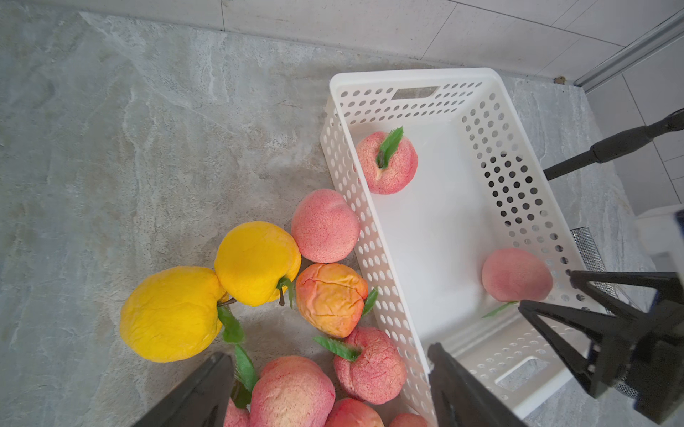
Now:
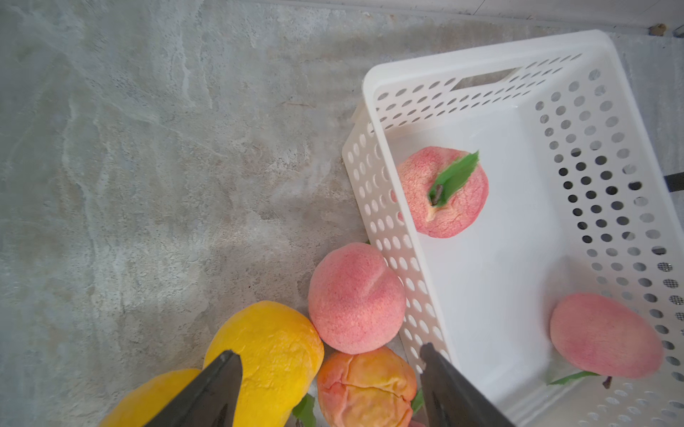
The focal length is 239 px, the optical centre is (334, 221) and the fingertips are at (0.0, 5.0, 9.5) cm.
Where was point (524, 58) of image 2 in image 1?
[439, 80]
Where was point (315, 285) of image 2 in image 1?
[296, 211]
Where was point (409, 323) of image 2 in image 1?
[364, 252]
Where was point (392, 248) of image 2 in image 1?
[351, 195]
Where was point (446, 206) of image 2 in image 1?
[387, 167]
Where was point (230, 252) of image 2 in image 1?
[235, 199]
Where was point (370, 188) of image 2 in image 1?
[337, 156]
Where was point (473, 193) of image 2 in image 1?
[404, 157]
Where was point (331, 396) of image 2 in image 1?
[305, 288]
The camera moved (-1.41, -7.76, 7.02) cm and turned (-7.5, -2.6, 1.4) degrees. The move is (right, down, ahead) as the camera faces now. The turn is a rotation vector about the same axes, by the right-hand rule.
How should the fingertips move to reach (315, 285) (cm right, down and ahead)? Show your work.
In image 1: (296, 211)
Lens distortion: small
Without the rotation = (296, 211) rotated by (7.5, 2.6, -1.4) degrees = (306, 180)
Shift in y = 180 − 285 = -105 px
Pixels from centre = 180 − 221 = -41 px
Depth = (focal length × move down − pixels from centre × move ahead) / shift = (239 × (-7.76) − (-41) × 7.02) / (-105) = (-1854.64 − (-287.82)) / (-105) = -1566.82 / (-105) = 14.9 cm
Right of the camera ≈ -1.2 cm
Down from the camera ≈ 3.7 cm
From the fingertips = (right, down, depth) − fingertips = (-1.2, 3.7, 14.9) − (0.0, 5.0, 9.5) = (-1.2, -1.3, 5.4) cm
Would closing now pinch that exact spot? no
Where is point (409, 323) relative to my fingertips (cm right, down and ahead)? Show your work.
In image 1: (364, 252)
Lens distortion: small
Without the rotation = (364, 252) rotated by (7.5, 2.6, -1.4) degrees = (375, 220)
Shift in y = 220 − 323 = -103 px
Pixels from centre = 220 − 221 = -1 px
Depth = (focal length × move down − pixels from centre × move ahead) / shift = (239 × (-7.76) − (-1) × 7.02) / (-103) = (-1854.64 − (-7.02)) / (-103) = -1847.62 / (-103) = 17.9 cm
Right of the camera ≈ 5.7 cm
Down from the camera ≈ 7.2 cm
From the fingertips = (right, down, depth) − fingertips = (5.7, 7.2, 17.9) − (0.0, 5.0, 9.5) = (5.7, 2.2, 8.4) cm
Would closing now pinch that exact spot? no
